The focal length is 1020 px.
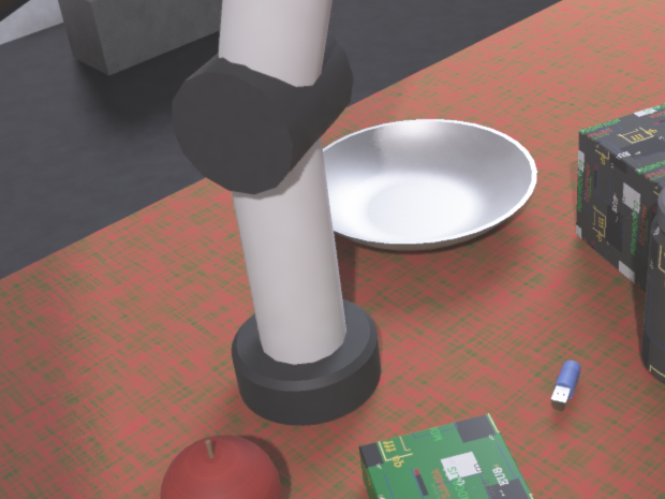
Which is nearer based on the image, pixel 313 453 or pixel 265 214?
pixel 265 214

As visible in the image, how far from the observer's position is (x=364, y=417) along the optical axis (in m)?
0.60

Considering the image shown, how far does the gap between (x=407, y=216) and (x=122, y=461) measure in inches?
11.25

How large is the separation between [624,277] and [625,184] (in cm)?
7.0

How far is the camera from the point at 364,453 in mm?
535

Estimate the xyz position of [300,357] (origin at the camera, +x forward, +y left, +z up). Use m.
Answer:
(0.587, 0.018, -0.062)

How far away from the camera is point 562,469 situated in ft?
1.80

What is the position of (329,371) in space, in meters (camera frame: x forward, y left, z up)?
(0.581, 0.001, -0.070)

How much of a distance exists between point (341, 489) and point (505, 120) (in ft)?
1.40

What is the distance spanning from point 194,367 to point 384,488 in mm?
184

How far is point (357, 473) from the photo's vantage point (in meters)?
0.56

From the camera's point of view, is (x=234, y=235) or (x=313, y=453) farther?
(x=234, y=235)

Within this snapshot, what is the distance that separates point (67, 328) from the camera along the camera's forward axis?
700 mm

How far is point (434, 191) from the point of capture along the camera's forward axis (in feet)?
2.58

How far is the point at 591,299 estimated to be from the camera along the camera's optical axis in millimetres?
662

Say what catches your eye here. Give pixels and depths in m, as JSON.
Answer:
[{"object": "bowl", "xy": [425, 182], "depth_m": 0.797}, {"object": "plug", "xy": [565, 384], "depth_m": 0.583}]

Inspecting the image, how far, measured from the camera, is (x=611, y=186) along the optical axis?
65.9 centimetres
